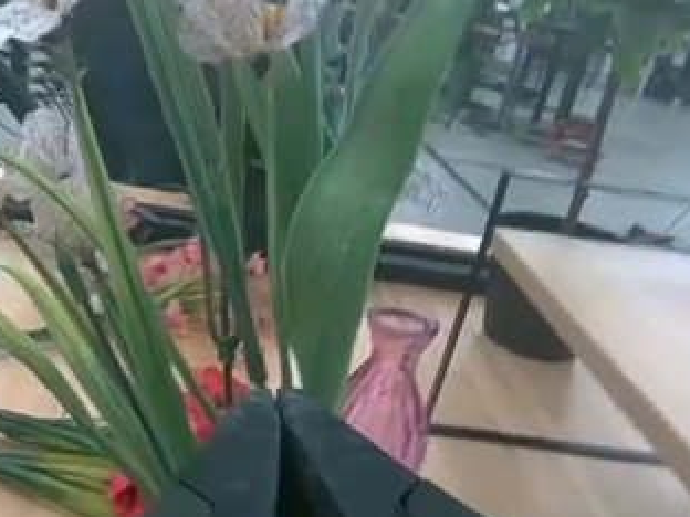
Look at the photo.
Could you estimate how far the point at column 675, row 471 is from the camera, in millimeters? That's 253 mm.
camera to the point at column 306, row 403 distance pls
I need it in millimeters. The point at column 306, row 403 sits about 98 mm away.
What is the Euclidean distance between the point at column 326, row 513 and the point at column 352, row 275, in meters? My estimate is 0.071 m.
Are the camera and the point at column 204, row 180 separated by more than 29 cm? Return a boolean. false
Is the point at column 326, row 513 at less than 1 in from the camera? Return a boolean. false
